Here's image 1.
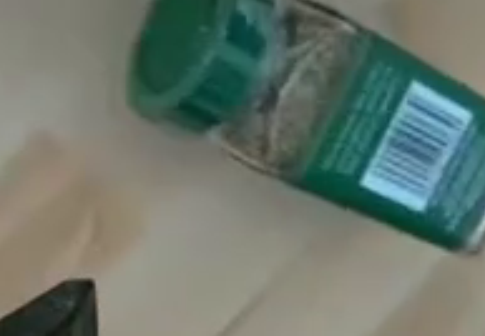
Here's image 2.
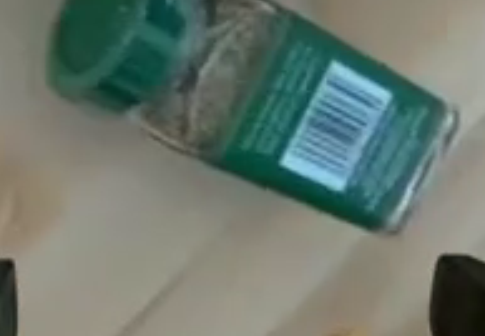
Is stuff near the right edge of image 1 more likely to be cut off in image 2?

No

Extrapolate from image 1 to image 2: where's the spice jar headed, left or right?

Left

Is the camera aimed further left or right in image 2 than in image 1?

Right

